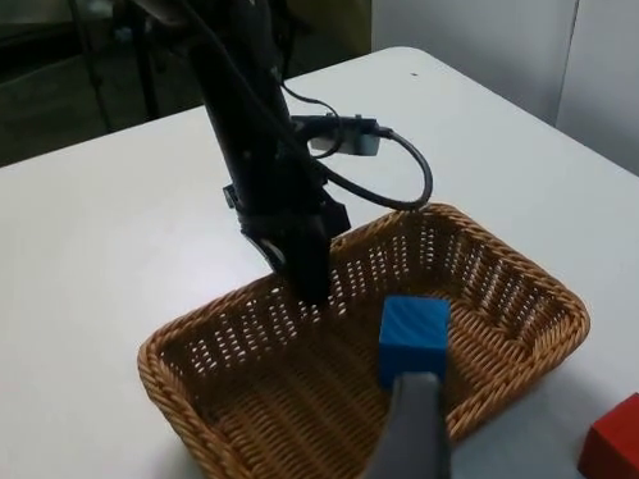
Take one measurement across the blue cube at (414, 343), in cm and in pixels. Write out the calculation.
Actual size ≈ 4.8 cm
Endpoints: (379, 340), (447, 346)
Apparent size = √((447 - 379)² + (346 - 340)²) = 68 px
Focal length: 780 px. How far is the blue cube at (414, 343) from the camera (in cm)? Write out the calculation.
Depth = focal length · actual size / apparent size = 780 · 4.8 / 68 = 55.1 cm
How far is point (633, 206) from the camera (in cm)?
79.8
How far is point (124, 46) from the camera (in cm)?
267.9
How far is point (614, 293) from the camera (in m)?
0.70
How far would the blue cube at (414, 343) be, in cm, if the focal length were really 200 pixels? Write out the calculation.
Depth = focal length · actual size / apparent size = 200 · 4.8 / 68 = 14.1 cm
